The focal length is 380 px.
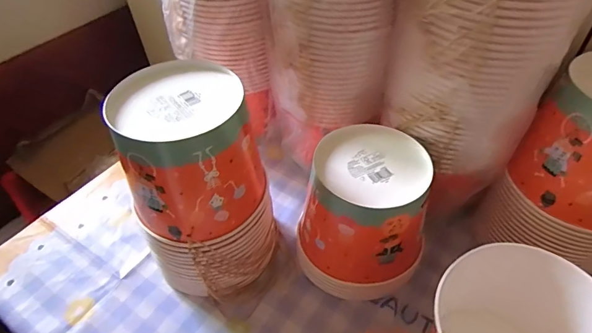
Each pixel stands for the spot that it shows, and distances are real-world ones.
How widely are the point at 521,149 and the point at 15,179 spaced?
3.636ft

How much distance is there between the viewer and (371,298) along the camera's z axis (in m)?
0.503

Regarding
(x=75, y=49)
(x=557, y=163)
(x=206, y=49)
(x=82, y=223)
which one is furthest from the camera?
(x=75, y=49)

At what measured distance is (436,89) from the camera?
15.68 inches

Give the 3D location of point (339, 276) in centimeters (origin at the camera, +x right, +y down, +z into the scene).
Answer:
(5.3, 13.5, 47.3)

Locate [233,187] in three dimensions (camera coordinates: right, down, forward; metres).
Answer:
(-0.064, 0.021, 0.392)

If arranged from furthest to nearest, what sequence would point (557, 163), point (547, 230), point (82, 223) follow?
1. point (82, 223)
2. point (547, 230)
3. point (557, 163)

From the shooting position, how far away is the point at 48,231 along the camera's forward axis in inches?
22.50

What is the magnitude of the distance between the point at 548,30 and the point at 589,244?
0.893ft

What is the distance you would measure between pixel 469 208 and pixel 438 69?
250 mm

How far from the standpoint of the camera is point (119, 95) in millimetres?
383

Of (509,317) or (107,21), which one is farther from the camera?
(107,21)

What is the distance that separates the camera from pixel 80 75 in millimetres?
1072

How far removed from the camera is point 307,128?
1.777 feet

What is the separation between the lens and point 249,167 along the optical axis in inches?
15.96

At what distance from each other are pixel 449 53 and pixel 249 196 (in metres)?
0.249

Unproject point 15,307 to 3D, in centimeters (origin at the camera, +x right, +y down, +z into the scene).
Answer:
(-35.7, 18.0, 48.8)

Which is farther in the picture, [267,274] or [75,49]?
[75,49]

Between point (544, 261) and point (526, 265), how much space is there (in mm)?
18

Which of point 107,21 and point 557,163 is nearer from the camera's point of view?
point 557,163

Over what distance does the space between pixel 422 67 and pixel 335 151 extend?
0.433ft

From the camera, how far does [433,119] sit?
1.400 ft

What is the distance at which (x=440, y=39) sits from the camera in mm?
365
